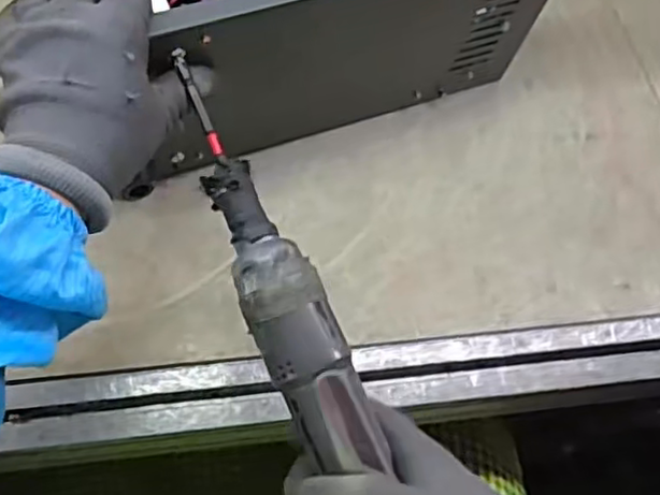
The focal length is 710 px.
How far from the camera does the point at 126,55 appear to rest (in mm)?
322

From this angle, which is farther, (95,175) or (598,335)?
(598,335)

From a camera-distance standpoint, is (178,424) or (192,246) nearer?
(178,424)

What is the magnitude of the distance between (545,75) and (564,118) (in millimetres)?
41

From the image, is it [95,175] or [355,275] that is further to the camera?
[355,275]

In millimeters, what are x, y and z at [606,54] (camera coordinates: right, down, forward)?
(223, -159, 603)

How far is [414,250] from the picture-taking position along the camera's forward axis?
0.503 meters

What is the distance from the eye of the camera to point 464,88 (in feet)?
1.813

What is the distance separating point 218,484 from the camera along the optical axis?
645 mm

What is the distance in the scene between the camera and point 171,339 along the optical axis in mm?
451

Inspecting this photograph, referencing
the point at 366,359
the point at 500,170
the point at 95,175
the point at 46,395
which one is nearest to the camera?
the point at 95,175

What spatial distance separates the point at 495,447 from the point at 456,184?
0.765ft

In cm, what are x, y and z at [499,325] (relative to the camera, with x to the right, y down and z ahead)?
(10.9, 5.1, 49.3)

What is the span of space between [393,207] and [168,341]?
0.186 meters

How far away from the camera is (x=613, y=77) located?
0.593 metres

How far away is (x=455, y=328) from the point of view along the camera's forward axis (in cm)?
48.4

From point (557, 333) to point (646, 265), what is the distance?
8.6 cm

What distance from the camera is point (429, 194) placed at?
1.724ft

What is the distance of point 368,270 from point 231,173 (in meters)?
0.161

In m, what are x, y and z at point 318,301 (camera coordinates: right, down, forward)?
(-0.007, 0.025, 0.347)

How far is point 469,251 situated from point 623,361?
11.8 centimetres

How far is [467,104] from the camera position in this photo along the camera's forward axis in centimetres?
56.6

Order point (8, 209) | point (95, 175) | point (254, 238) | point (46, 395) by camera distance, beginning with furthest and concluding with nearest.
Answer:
1. point (46, 395)
2. point (254, 238)
3. point (95, 175)
4. point (8, 209)
